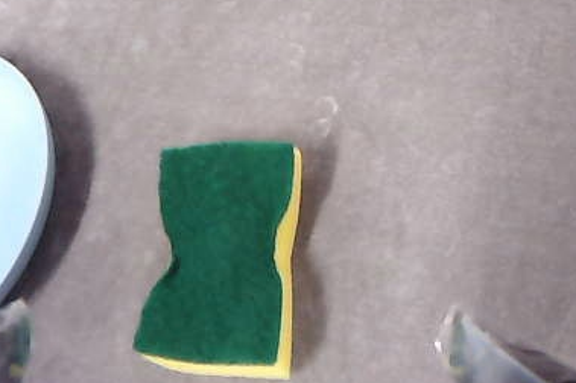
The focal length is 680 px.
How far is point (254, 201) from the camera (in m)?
0.305
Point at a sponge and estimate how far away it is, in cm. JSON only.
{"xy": [218, 316], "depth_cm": 29.2}
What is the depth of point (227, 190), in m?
0.311
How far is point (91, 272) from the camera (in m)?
0.364
